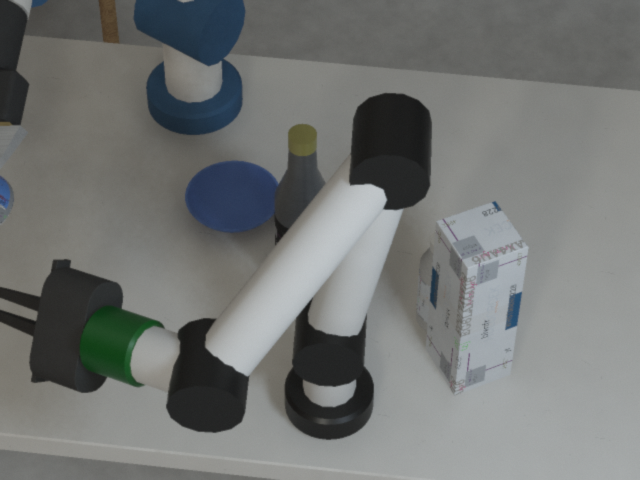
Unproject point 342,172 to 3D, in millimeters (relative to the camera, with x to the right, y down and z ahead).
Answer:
(20, -60, 1579)

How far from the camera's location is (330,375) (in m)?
1.78

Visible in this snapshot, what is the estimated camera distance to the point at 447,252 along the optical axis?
177.3 centimetres

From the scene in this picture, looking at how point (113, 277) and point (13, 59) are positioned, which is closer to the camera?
point (13, 59)

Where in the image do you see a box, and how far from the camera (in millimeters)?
(475, 296), 1774 millimeters

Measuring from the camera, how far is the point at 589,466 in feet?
6.01

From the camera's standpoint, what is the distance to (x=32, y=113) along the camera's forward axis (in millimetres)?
2167

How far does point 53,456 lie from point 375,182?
1.30m

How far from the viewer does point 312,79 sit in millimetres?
2210

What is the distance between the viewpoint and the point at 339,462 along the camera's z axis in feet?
6.02

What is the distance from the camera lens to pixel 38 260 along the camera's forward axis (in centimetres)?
201.2

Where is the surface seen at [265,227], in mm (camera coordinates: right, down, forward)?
(-63, -14, 2047)

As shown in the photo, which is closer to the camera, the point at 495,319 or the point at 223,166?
the point at 495,319

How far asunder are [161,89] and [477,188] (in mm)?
398

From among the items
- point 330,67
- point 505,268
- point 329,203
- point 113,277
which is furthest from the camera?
point 330,67

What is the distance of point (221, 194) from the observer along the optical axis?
6.809 feet

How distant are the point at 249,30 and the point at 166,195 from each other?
1329 millimetres

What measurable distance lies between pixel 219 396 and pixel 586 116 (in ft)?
2.54
